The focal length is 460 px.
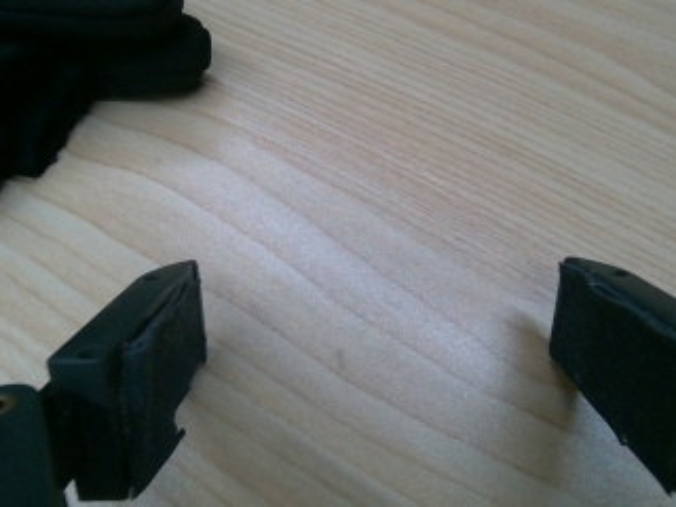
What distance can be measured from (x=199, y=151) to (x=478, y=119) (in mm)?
83

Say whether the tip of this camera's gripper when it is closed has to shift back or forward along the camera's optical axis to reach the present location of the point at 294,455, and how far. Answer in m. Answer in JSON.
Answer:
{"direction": "back", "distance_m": 0.019}

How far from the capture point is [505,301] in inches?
4.30

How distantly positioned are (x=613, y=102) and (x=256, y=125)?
0.361 feet

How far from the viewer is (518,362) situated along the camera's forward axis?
102mm

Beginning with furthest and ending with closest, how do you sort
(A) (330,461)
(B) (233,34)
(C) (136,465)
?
(B) (233,34)
(A) (330,461)
(C) (136,465)

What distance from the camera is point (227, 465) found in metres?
0.092

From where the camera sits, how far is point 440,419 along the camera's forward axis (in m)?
0.096

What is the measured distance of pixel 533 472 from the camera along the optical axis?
91 mm

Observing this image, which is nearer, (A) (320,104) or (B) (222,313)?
(B) (222,313)

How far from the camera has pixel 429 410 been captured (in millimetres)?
97

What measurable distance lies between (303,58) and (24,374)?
118mm

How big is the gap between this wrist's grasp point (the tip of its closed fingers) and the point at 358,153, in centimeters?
4.0

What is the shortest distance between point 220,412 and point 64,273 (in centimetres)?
5.4

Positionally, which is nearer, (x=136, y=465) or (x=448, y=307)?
(x=136, y=465)

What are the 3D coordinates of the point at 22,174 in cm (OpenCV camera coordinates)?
(-8.7, -2.2, 12.6)

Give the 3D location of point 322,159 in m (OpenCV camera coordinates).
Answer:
(-0.004, -0.027, 0.130)

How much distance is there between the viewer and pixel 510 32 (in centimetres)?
15.7

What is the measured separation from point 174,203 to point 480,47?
0.112 m

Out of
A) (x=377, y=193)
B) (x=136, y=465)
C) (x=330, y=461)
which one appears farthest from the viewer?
(x=377, y=193)

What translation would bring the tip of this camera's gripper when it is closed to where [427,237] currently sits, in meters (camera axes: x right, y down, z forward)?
(0.014, -0.010, 0.005)

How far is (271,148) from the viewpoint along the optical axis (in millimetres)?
131

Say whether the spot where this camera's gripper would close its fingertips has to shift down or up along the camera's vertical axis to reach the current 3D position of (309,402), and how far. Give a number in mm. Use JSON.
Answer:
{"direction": "down", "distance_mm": 25}

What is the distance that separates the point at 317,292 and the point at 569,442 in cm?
6.2

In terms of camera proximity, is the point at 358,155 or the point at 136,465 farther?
the point at 358,155

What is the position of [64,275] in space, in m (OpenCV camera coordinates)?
(-0.067, 0.005, 0.112)

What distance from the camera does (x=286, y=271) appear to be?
113 millimetres
